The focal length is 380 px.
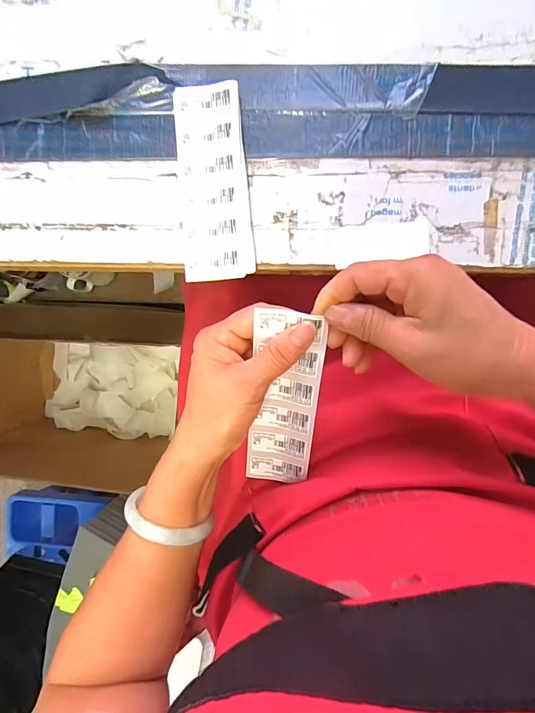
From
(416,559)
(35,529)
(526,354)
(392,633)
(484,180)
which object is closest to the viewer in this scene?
(392,633)

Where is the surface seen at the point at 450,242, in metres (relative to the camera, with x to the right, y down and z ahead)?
(0.150, -0.093, 0.313)

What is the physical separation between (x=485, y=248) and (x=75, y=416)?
108.7 centimetres

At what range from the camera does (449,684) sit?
0.159m

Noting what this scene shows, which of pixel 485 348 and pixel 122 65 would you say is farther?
pixel 122 65

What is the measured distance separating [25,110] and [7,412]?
839mm

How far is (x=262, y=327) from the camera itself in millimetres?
264

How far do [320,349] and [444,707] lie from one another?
0.187m

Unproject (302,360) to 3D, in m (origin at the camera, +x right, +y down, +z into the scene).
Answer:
(0.025, 0.003, 0.272)

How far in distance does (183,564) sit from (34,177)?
0.356m

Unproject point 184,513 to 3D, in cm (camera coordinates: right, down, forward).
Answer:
(-6.0, 11.4, 27.7)

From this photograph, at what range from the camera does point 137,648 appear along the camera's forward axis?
0.279 m

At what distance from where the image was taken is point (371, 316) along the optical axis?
0.776 ft

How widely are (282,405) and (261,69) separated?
280 mm

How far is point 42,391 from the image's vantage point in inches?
42.51

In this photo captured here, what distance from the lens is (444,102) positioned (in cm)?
30.6

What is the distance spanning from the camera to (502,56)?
303 mm

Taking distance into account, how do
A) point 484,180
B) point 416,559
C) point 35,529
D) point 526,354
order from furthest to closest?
point 35,529
point 484,180
point 416,559
point 526,354

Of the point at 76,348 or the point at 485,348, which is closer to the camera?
the point at 485,348

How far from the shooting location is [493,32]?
0.992 ft

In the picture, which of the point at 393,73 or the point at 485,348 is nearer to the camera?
the point at 485,348

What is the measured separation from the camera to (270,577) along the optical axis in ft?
0.808

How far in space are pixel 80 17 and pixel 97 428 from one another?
3.259ft
